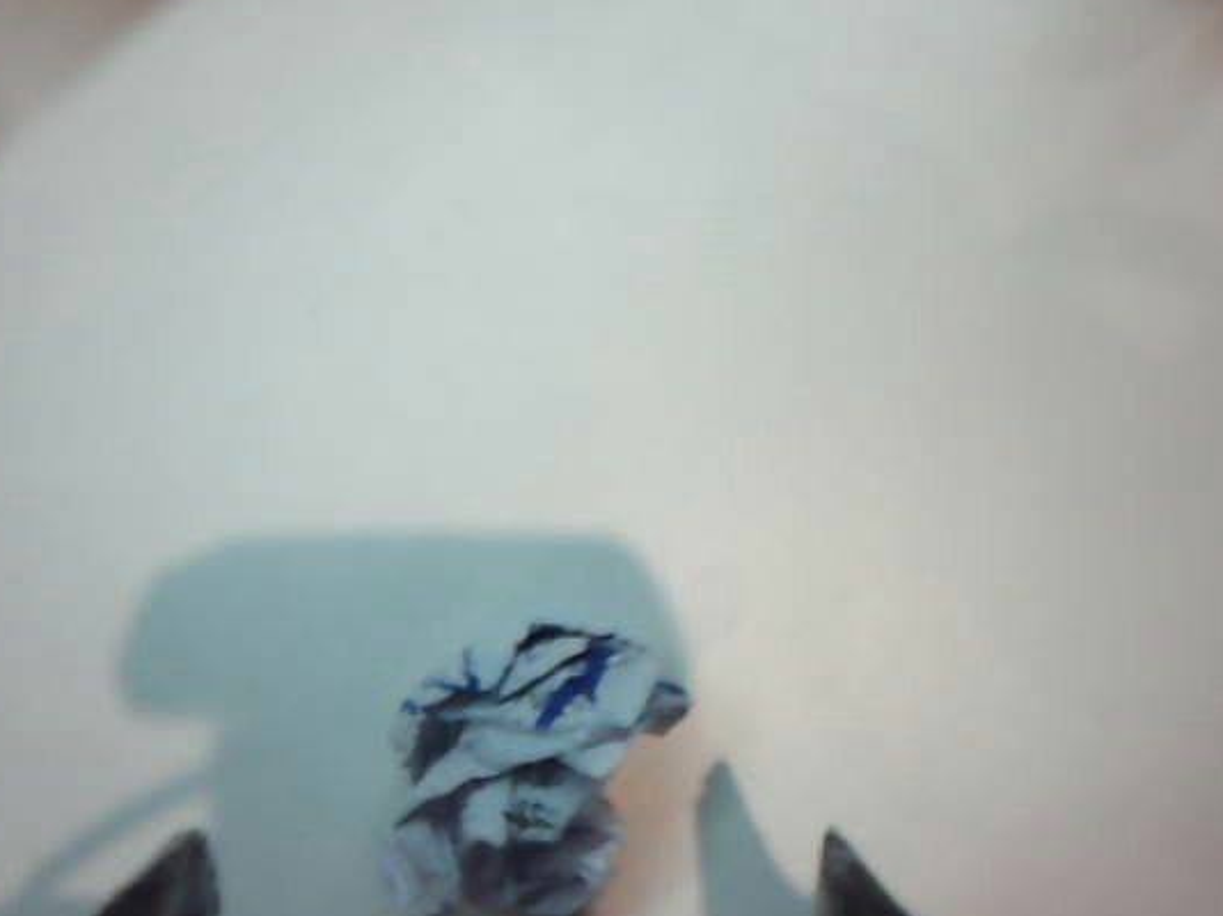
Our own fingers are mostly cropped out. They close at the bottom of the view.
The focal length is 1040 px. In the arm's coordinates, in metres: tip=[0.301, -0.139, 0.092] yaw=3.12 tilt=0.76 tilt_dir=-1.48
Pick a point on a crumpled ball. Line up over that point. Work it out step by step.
Crumpled ball: at (525, 772)
Spot straight below the gripper: (564, 834)
Gap right in the picture ≈ -0.005 m
Gap up in the picture ≈ 0.007 m
Picture right, in the arm's axes = (cos(yaw), sin(yaw)) = (cos(3.12), sin(3.12)) = (-1.000, 0.022)
Picture up, in the arm's axes = (-sin(yaw), cos(yaw)) = (-0.022, -1.000)
Move = gap right · picture right + gap up · picture up = -0.005 · (-1.000, 0.022) + 0.007 · (-0.022, -1.000) = (0.005, -0.007) m
New position = tip + move = (0.301, -0.139) + (0.005, -0.007) = (0.306, -0.146) m
Length of the move = √(0.005² + (-0.007)²) = 0.009 m
Lined up before the move (within 0.02 m)? 0.009 < 0.02, so yes
